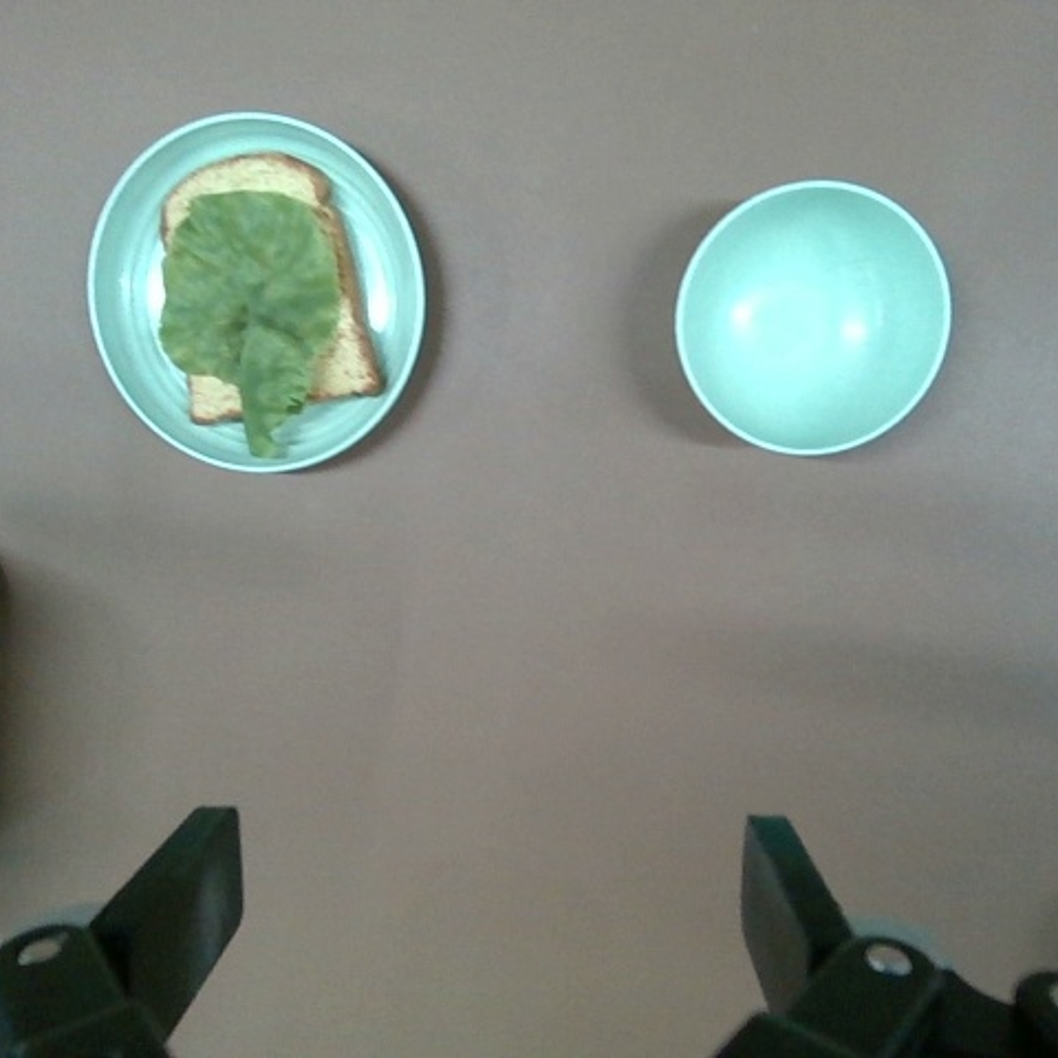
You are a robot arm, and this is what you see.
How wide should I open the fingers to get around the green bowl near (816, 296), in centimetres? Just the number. 13.4
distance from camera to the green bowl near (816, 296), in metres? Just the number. 0.469
